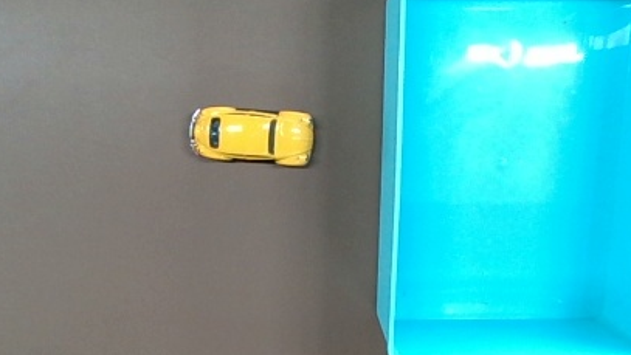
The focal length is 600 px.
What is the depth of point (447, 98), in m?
0.556
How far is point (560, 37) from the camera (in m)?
0.549
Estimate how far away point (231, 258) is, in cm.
58.1
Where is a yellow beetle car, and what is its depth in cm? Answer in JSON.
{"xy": [225, 134], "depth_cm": 55.0}
